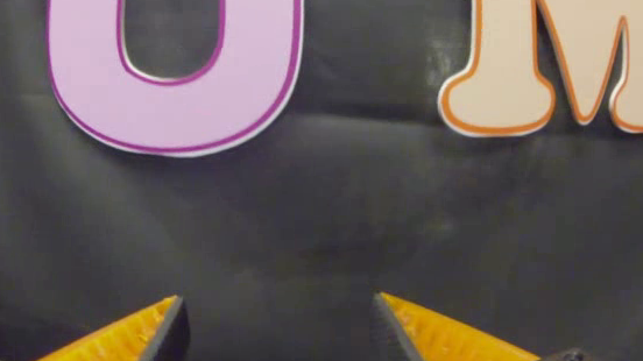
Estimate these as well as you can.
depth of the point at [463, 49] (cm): 25.8
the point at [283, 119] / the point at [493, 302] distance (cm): 28.3
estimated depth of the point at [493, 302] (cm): 33.5
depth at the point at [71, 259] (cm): 35.3
